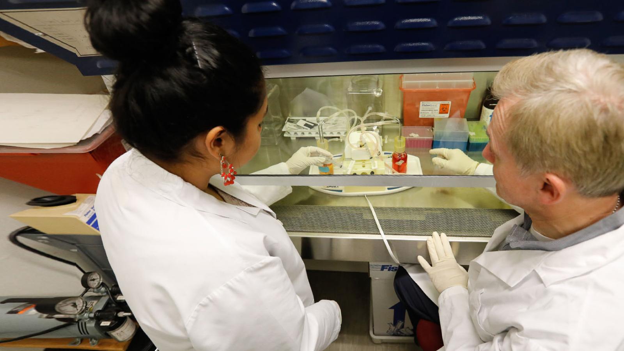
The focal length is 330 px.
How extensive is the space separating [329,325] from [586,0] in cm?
113

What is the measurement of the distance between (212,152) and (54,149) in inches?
33.1

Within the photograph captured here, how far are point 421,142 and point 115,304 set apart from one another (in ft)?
5.02

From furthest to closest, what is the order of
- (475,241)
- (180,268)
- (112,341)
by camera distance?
1. (112,341)
2. (475,241)
3. (180,268)

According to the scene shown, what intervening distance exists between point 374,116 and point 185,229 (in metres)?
0.94

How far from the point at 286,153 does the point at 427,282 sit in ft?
2.49

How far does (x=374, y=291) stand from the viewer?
1511 millimetres

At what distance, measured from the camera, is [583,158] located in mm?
620

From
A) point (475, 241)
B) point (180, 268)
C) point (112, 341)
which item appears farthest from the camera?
point (112, 341)

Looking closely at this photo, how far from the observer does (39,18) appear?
962mm

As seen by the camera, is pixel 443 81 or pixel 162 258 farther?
pixel 443 81

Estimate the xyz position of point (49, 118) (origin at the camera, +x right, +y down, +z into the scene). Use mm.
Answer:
(-976, -213, 1232)

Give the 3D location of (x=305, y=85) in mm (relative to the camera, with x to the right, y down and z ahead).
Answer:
(-26, -362, 1341)

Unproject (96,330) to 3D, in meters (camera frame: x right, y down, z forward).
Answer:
(-0.95, 0.69, 1.47)

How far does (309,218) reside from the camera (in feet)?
4.31

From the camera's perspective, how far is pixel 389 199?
1341mm

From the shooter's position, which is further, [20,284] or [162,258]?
[20,284]

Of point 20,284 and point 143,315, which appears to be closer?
point 143,315

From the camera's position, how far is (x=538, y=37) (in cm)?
87

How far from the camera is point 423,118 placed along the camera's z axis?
134 cm

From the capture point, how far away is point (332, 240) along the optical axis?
48.8 inches

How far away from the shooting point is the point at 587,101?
1.97 ft

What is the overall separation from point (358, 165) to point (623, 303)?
0.82 m
